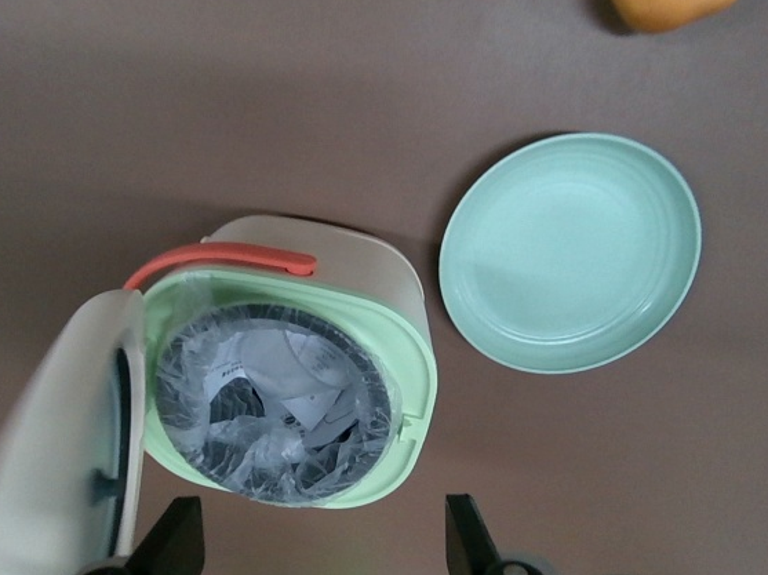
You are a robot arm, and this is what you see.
Question: Someone directly behind the camera, looking where it looks, wants to face the pale green plate at pixel (571, 246). Should they turn right or left?
Answer: right

Question: A crop window starts centred on the image; to move it farther from the pale green plate at pixel (571, 246), should it slide left or right?
Answer: left

